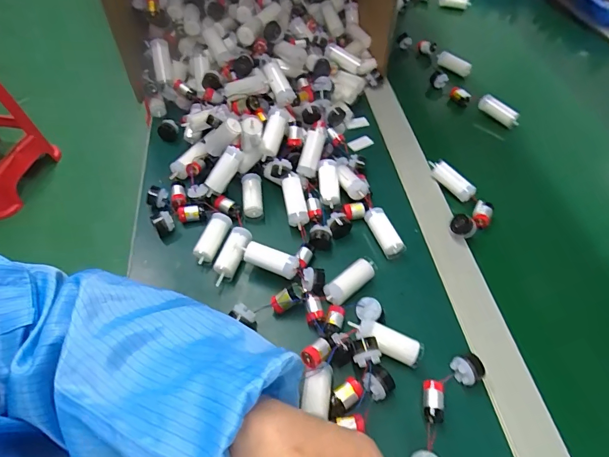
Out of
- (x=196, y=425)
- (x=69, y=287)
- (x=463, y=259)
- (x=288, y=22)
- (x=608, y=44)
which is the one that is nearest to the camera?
(x=196, y=425)

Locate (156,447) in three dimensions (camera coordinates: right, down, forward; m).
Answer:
(-0.076, 0.112, 0.203)

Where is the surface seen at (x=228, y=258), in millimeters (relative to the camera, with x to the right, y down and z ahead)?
(-71, 28, 370)

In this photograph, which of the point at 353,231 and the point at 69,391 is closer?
the point at 69,391

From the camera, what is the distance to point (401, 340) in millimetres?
321

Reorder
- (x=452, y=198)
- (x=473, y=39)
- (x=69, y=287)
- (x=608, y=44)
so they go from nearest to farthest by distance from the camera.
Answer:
(x=69, y=287) → (x=452, y=198) → (x=608, y=44) → (x=473, y=39)

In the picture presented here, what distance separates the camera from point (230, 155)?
0.406m

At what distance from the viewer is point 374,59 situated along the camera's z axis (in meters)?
0.563

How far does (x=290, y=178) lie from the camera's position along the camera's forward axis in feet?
1.342

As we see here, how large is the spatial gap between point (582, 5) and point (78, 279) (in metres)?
0.925

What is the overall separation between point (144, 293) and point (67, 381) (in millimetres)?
83

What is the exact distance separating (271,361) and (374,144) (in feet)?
1.103

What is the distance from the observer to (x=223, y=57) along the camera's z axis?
0.495m

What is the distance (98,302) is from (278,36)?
373 millimetres

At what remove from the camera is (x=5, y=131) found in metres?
1.516

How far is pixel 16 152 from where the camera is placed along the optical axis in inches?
55.19

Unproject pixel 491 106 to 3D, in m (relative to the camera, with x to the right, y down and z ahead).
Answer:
(0.250, -0.162, 0.529)

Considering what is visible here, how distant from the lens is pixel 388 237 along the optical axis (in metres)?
0.385

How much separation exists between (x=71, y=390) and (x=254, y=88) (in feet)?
1.065

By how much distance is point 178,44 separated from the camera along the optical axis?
1.705 feet

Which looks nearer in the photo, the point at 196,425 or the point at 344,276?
the point at 196,425

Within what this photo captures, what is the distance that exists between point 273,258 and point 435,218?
18.8cm

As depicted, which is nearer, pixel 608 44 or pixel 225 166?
pixel 225 166
